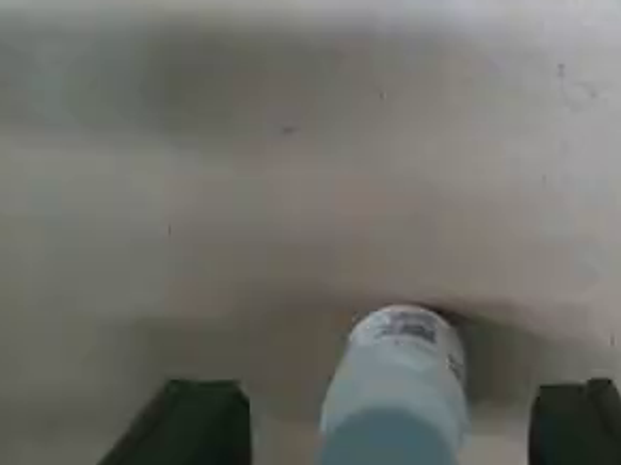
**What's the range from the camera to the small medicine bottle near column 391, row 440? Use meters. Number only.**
0.162

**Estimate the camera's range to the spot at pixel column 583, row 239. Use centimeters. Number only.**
20.8

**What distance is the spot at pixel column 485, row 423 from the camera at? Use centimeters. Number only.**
22.4

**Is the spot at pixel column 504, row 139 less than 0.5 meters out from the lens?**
yes

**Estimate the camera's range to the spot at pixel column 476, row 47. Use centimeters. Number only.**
20.2

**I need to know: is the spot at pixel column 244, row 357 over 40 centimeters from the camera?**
no

